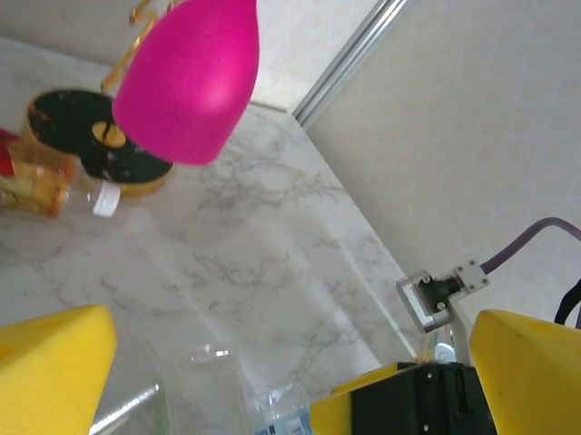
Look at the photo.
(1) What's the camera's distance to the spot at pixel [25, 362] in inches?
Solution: 2.6
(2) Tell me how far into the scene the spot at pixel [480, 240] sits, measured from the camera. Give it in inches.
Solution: 24.6
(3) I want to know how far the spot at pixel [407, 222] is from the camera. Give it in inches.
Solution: 28.0
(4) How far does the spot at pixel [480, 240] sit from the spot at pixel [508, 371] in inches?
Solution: 24.2
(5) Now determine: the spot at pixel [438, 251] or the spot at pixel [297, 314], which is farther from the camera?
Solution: spot at pixel [438, 251]
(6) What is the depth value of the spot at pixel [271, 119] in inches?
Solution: 29.1
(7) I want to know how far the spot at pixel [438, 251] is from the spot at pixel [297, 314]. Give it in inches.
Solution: 14.7
